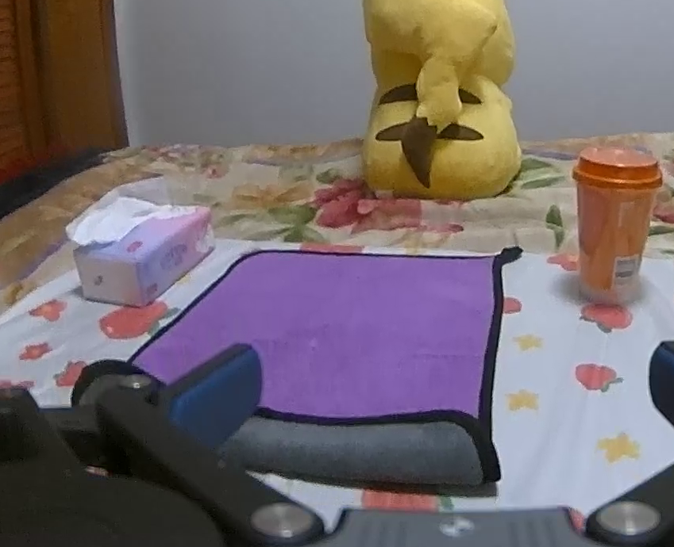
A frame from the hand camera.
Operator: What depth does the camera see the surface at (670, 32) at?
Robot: 147.4 centimeters
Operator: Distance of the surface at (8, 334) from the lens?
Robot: 53.2 centimeters
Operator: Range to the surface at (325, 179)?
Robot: 100.6 centimeters
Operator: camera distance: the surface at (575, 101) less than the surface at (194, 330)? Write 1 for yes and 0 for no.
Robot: 0
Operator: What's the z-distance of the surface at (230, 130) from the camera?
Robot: 203.5 centimeters
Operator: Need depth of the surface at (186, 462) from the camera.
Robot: 7.4 centimeters
